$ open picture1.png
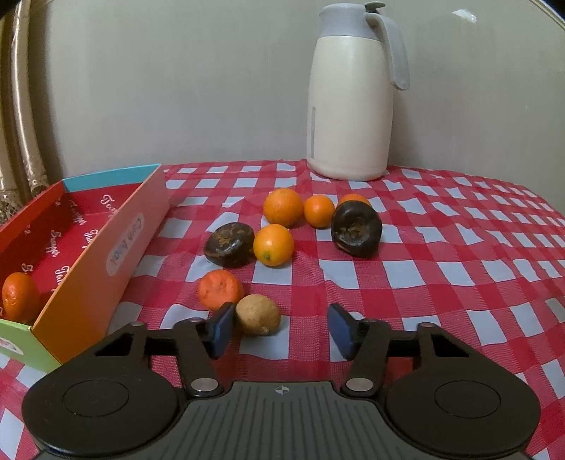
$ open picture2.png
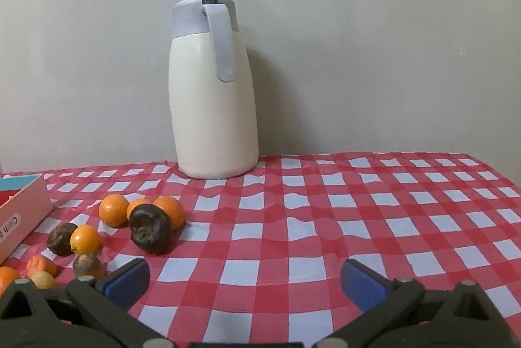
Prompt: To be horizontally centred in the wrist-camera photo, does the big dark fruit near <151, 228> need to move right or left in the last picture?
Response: right

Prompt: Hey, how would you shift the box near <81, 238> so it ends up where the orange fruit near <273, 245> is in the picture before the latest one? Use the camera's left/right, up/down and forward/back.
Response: right by 22.7cm, down by 0.7cm, back by 4.5cm

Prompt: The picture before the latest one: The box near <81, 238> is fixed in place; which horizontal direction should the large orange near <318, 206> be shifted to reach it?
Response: left

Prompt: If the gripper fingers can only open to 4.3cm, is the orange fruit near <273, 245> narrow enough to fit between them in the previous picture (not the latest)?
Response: yes

